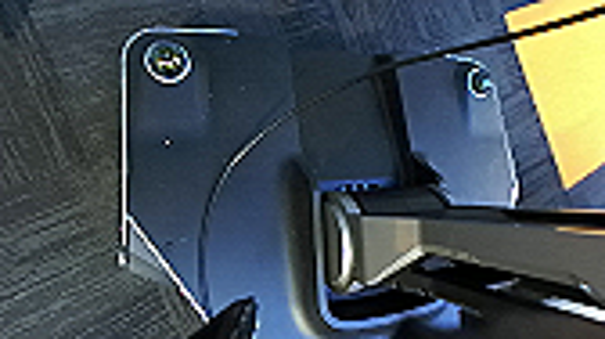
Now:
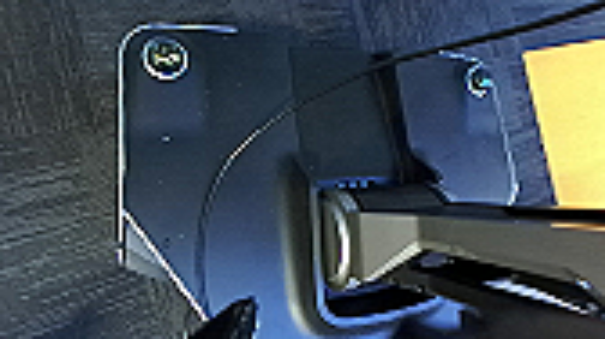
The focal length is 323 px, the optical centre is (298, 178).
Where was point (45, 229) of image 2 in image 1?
[58, 271]
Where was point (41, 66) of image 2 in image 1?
[23, 111]
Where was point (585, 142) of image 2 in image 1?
[576, 96]
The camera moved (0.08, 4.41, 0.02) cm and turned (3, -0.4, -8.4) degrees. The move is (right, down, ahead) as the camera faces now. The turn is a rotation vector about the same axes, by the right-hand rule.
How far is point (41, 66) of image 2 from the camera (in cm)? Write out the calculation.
In image 1: (23, 111)
Lens distortion: small
With the camera's turn undone = (23, 111) rotated by (-3, 0.4, 8.4) degrees = (42, 90)
Parallax in y = 90 - 66 = 24 px
Pixels from centre = 90 - 178 = -88 px
Depth = (focal length * move down - pixels from centre * move ahead) / parallax = (323 * 4.41 - (-88) * 0.02) / 24 = (1424.43 - (-1.76)) / 24 = 1426.19 / 24 = 59.4 cm
